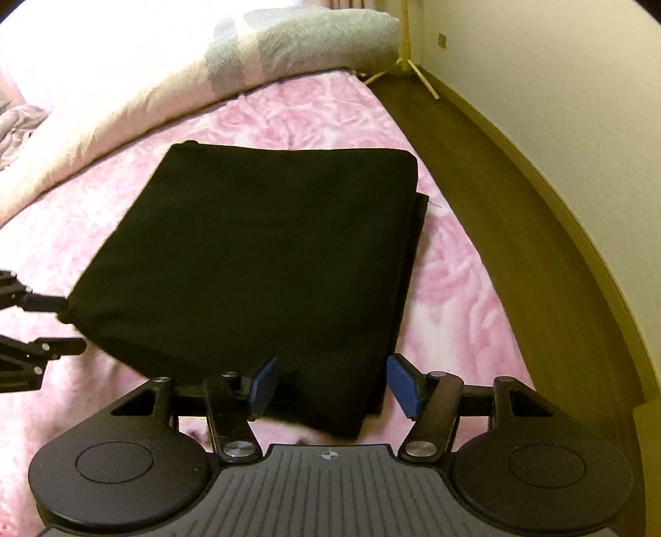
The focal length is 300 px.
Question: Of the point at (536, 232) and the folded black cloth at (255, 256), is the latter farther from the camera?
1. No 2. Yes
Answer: 1. No

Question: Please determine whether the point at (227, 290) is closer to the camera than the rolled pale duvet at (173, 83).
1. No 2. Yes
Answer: 2. Yes

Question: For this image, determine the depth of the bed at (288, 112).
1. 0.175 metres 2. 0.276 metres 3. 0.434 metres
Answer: 3. 0.434 metres

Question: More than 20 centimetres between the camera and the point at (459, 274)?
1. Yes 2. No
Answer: 1. Yes

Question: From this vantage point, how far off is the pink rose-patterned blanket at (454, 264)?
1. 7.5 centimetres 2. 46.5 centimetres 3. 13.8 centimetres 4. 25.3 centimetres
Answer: 4. 25.3 centimetres

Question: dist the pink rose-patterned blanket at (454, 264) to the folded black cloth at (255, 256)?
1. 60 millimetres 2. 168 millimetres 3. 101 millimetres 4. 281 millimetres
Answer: 2. 168 millimetres

